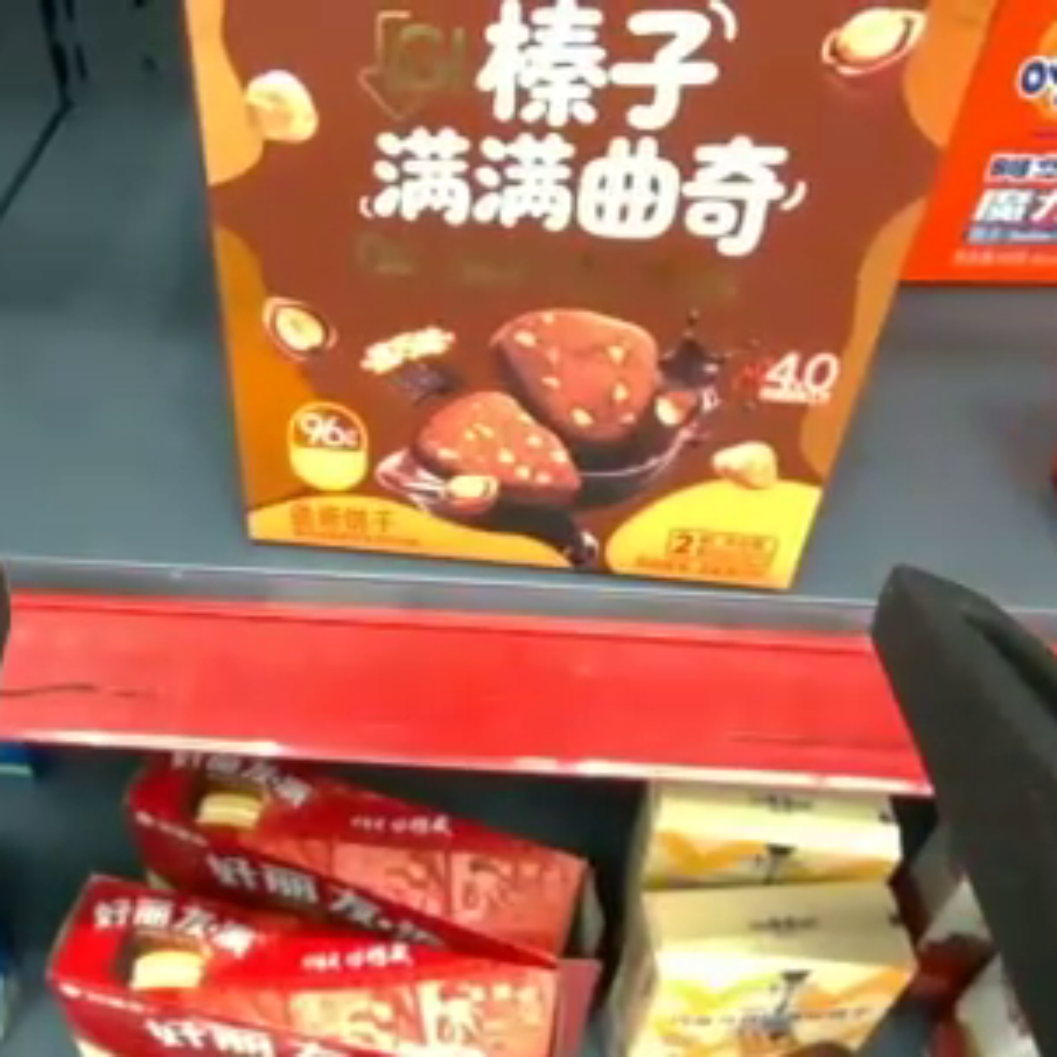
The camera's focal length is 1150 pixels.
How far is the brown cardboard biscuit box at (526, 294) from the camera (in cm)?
23.1
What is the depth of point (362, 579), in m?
0.284
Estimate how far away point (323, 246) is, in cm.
23.1
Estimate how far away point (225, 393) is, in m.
0.344
